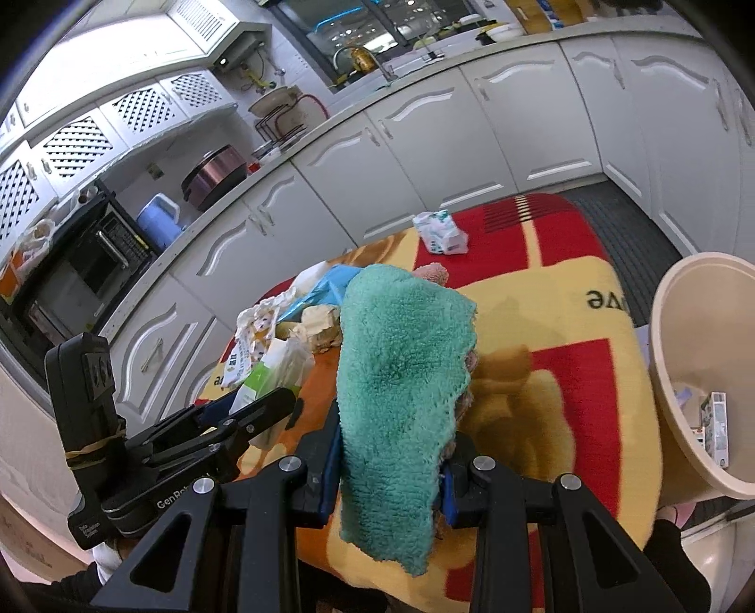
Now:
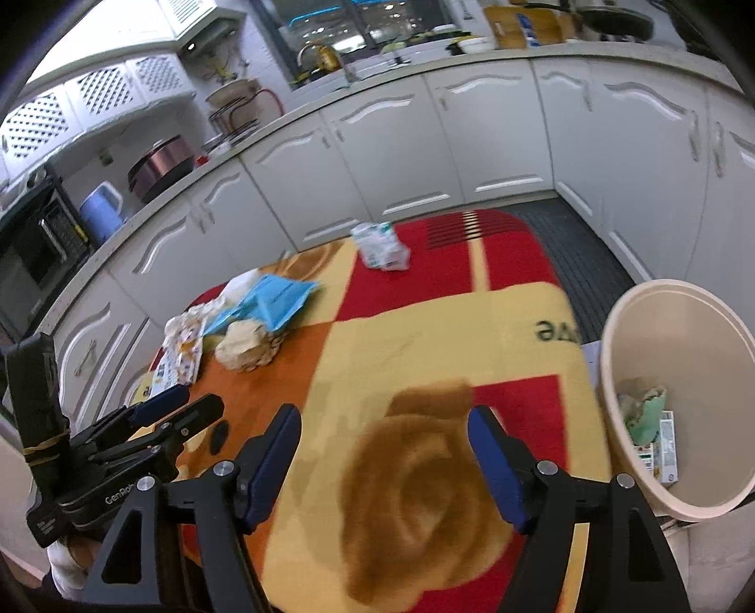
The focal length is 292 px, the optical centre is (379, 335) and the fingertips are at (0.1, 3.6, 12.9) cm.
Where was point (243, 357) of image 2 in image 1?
[318, 339]
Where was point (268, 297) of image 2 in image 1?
[340, 283]
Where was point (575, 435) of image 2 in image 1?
[625, 393]
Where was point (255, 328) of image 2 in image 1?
[329, 311]
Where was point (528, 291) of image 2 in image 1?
[578, 265]
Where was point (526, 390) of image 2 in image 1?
[579, 353]
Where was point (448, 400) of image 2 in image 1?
[509, 364]
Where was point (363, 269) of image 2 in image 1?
[426, 254]
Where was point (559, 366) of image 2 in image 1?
[609, 331]
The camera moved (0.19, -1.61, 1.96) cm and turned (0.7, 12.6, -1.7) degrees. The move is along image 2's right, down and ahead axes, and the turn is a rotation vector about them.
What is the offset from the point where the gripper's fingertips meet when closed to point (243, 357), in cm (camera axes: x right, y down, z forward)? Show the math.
Same point in image 1: (318, 339)
Lens distortion: too large to triangulate
Depth ≈ 24.2 cm
Right of the camera ≈ -12.2 cm
Down from the camera ≈ 2.1 cm
Offset = (right, down, depth) - fingertips = (-12.2, 2.1, 24.2) - (0.1, 3.6, 12.9) = (-12.3, -1.5, 11.3) cm
Between the fingers? no
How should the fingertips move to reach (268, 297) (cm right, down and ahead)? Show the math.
Same point in image 1: (340, 283)
Lens distortion: small
With the camera's turn undone = (340, 283) rotated by (-0.7, -12.6, 1.7) degrees = (273, 282)
Parallax in y = 282 - 297 = -15 px
Pixels from centre = 282 - 335 = -53 px
Depth = (focal length * move down - pixels from centre * move ahead) / parallax = (292 * (-1.61) - (-53) * 1.96) / (-15) = (-470.12 - (-103.88)) / (-15) = -366.24 / (-15) = 24.4 cm
Right of the camera ≈ -9.8 cm
Down from the camera ≈ -3.4 cm
Offset = (right, down, depth) - fingertips = (-9.8, -3.4, 24.4) - (0.1, 3.6, 12.9) = (-9.9, -7.0, 11.5) cm
Between the fingers? no
